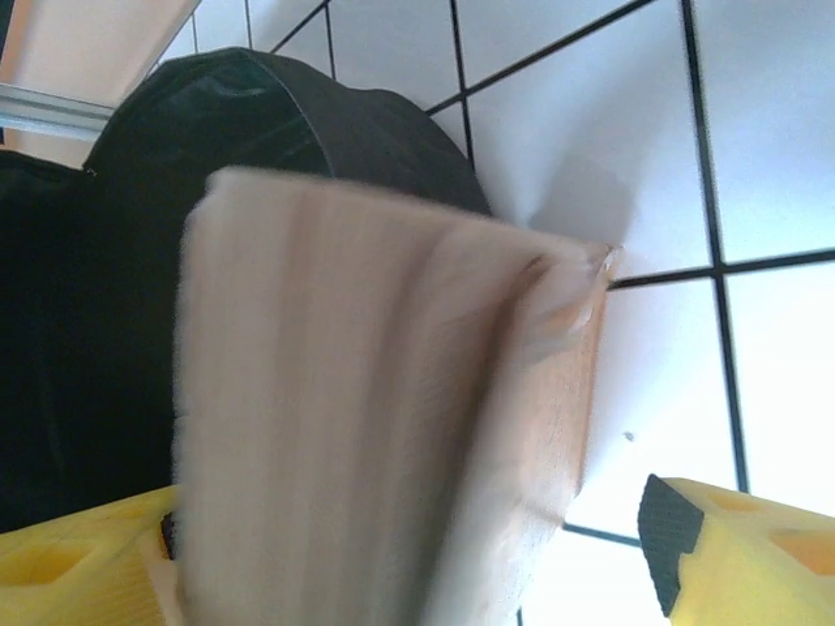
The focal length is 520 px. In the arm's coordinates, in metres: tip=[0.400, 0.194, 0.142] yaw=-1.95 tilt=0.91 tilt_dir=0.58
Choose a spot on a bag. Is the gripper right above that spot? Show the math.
Bag: at (88, 410)
Where the gripper would land: (690, 411)
Offset right in the image ≈ -0.292 m
Offset up in the image ≈ -0.015 m
Image right, in the arm's axes = (cos(yaw), sin(yaw)) = (cos(-1.95), sin(-1.95)) = (-0.370, -0.929)
Image up, in the arm's axes = (-sin(yaw), cos(yaw)) = (0.929, -0.370)
Move = offset right × image right + offset up × image up = -0.292 × (-0.370, -0.929) + (-0.015) × (0.929, -0.370) = (0.094, 0.277) m
Target = tip + move = (0.400, 0.194) + (0.094, 0.277) = (0.494, 0.471) m
Distance to move = √(0.094² + 0.277²) = 0.293 m
Lined up (within 0.02 m)? 0.293 ≥ 0.02, so no
